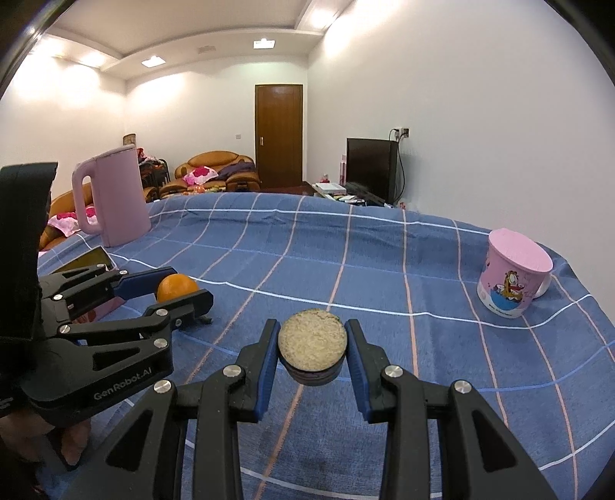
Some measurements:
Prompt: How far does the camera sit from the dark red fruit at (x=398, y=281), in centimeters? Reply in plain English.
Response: I don't see a dark red fruit.

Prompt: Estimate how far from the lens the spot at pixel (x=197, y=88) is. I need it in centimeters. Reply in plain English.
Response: The camera depth at the spot at pixel (x=197, y=88) is 300 centimeters.

